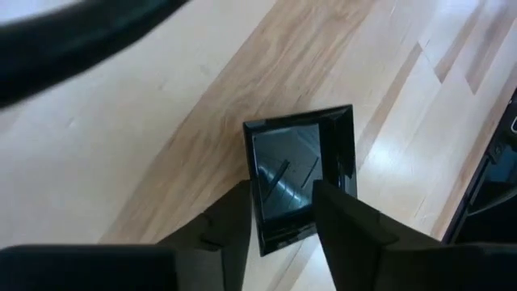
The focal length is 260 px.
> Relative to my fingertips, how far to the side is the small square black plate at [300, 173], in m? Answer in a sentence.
With respect to the gripper tips, the lateral displacement of the small square black plate is 0.010 metres right.
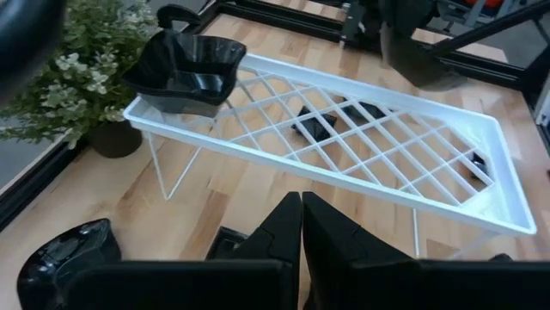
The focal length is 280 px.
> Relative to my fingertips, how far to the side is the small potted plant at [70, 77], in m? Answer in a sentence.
With respect to the gripper tips, the lateral displacement of the small potted plant at [70, 77] is 0.199 metres left.
